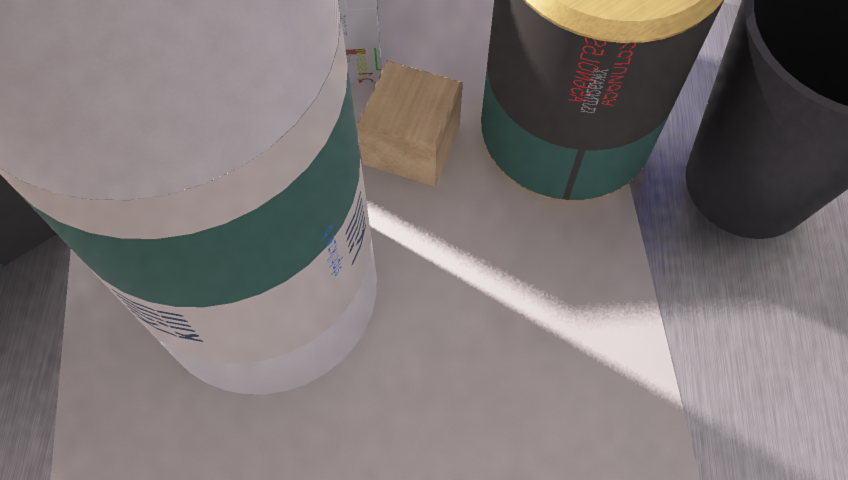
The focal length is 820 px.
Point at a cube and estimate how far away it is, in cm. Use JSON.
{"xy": [410, 122], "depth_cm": 31.8}
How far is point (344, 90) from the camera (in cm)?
19.7
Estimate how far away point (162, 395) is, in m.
0.306
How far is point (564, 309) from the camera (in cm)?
32.0
